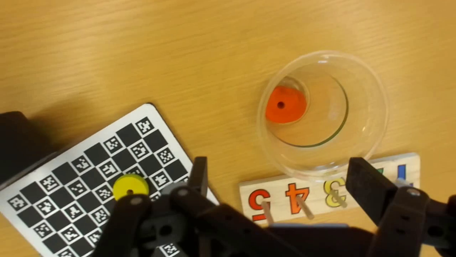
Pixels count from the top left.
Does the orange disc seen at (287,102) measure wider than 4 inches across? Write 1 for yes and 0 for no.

0

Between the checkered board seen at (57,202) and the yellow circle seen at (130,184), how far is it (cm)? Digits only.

8

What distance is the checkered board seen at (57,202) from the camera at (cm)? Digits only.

29

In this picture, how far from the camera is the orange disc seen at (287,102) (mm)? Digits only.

277

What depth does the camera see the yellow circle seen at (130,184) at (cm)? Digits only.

28

